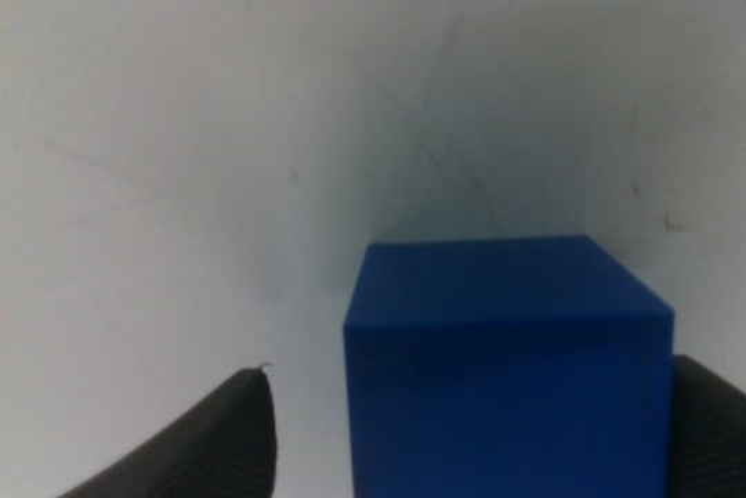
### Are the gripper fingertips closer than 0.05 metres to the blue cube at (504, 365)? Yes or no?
Yes

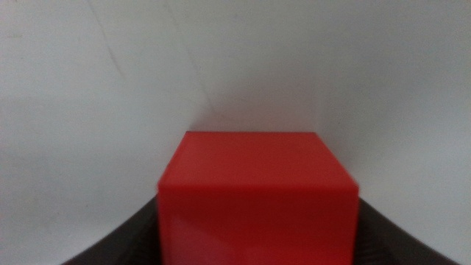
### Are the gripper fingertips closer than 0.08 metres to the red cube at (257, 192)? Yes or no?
Yes

